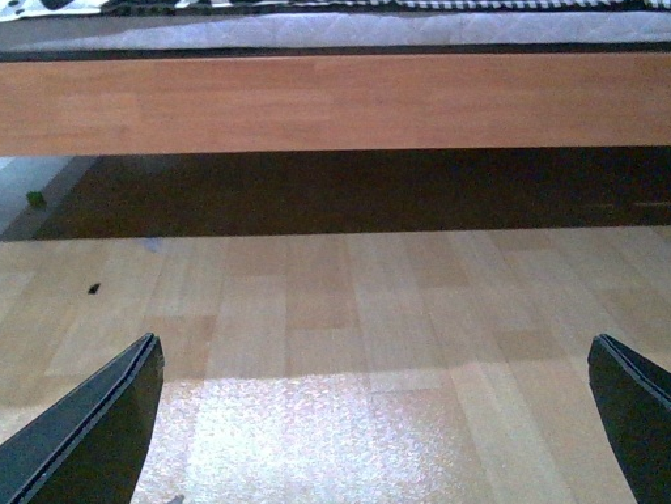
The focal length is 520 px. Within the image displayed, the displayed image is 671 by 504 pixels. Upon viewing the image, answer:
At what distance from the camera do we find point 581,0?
903mm

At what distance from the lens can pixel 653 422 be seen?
85 millimetres

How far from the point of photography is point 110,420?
81 mm

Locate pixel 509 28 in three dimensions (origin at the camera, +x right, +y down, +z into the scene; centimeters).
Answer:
(29.7, -38.2, 87.7)

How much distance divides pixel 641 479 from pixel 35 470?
9.4 centimetres

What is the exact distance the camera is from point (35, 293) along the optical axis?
987 mm

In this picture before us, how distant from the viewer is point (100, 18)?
0.836m

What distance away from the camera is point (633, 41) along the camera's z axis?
900 mm

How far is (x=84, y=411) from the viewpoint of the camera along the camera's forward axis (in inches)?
3.08

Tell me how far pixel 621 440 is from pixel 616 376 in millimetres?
11

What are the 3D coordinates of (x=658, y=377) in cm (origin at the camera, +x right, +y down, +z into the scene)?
(5.4, 2.1, 8.7)

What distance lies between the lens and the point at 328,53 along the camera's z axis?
87.4cm

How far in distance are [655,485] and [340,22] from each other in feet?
2.882

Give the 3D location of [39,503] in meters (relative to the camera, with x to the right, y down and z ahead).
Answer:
(-0.037, 0.032, 0.066)

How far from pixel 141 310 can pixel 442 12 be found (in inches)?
29.42

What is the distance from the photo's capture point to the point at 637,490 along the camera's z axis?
0.090 metres
